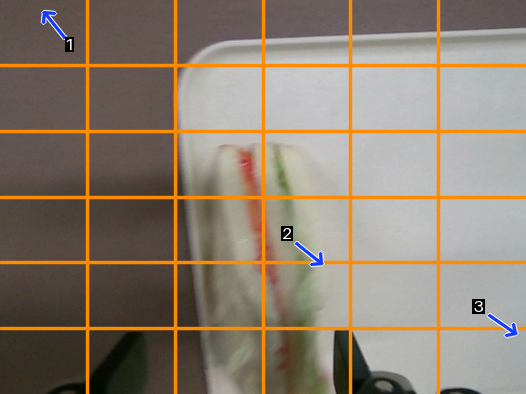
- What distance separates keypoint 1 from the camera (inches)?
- 9.6 inches
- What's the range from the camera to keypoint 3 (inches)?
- 10.8 inches
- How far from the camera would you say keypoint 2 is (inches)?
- 10.5 inches
